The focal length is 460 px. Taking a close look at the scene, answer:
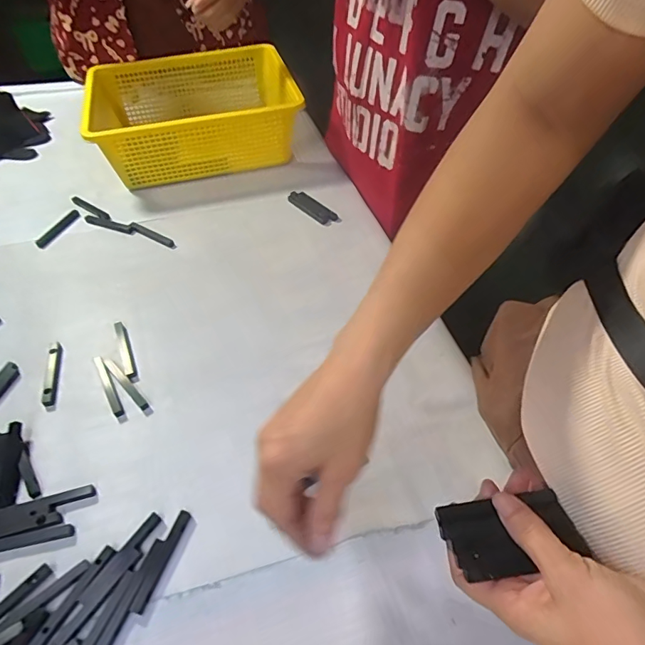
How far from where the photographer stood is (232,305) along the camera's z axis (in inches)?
21.32

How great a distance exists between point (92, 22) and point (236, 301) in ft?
2.080

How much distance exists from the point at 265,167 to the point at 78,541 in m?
0.547

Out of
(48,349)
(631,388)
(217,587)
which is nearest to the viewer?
(631,388)

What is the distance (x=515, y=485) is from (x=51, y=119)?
92.8 centimetres

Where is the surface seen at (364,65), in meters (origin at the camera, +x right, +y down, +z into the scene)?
(0.048, -0.292, 0.527)

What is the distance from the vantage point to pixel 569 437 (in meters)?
0.277

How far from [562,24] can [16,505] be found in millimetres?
515

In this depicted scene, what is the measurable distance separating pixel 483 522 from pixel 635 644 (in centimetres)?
8.8

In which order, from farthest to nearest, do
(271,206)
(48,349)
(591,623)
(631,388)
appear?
(271,206)
(48,349)
(631,388)
(591,623)

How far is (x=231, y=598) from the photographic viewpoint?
34.5 cm

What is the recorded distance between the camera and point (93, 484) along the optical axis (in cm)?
40.2

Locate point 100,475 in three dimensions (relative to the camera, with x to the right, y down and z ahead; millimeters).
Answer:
(-197, 135, 410)

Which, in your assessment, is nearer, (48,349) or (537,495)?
(537,495)

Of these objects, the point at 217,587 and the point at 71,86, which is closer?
the point at 217,587

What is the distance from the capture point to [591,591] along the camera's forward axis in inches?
8.93

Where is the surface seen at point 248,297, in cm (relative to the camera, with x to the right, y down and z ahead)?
(-8.8, -3.0, 54.9)

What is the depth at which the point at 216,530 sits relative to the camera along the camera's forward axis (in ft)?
1.230

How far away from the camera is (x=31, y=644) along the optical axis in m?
0.324

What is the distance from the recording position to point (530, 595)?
0.833 feet

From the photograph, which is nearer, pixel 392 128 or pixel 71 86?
pixel 392 128

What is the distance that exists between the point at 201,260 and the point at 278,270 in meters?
0.101

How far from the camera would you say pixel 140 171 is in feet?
2.189
